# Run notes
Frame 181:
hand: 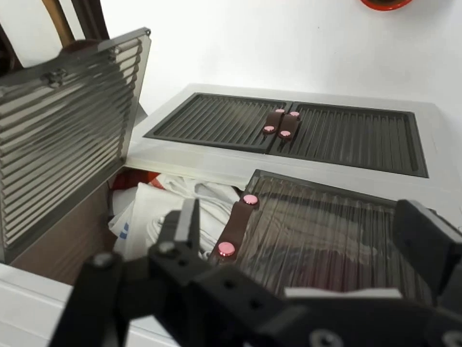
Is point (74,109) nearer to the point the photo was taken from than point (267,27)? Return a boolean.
true
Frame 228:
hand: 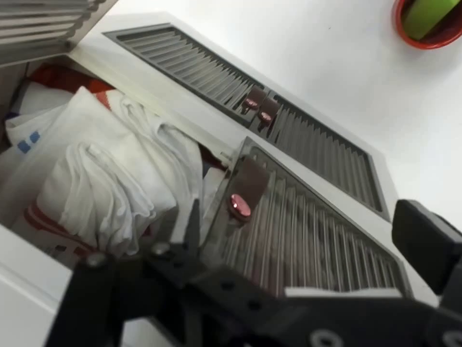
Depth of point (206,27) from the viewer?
It's roughly 60.9 centimetres from the lens.
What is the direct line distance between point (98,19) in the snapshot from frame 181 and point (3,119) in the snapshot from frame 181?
I'd say 99.7 centimetres.
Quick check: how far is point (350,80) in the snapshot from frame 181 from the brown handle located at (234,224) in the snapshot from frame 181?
That's roughly 41.3 centimetres.
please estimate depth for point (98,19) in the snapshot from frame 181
Estimated at 109.6 centimetres.
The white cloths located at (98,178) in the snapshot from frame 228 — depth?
It's 31.1 centimetres away.
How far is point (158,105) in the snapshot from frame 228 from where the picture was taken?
The depth is 34.5 centimetres.
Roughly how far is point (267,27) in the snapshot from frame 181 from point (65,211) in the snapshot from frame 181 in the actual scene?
Looks like 46.5 centimetres.
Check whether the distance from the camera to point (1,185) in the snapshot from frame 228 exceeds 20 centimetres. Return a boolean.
true
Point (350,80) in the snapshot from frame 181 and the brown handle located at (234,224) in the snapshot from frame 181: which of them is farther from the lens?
My answer is point (350,80) in the snapshot from frame 181.
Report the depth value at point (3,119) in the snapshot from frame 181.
The depth is 23.9 centimetres.
